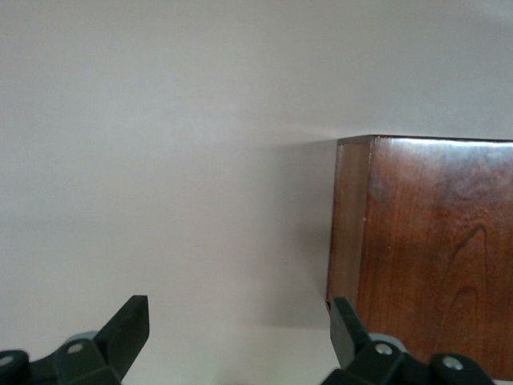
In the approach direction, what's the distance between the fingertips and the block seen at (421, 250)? About 0.257 metres along the axis.
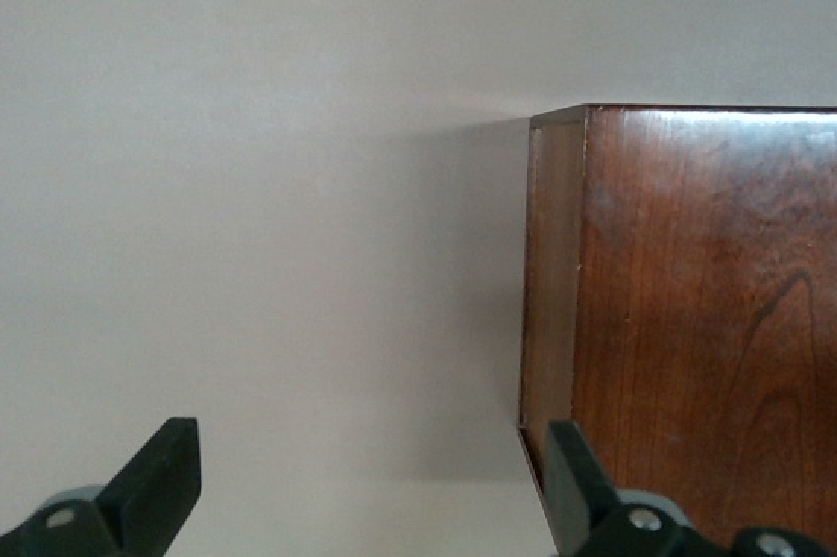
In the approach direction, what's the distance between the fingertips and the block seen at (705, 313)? About 0.252 metres along the axis.
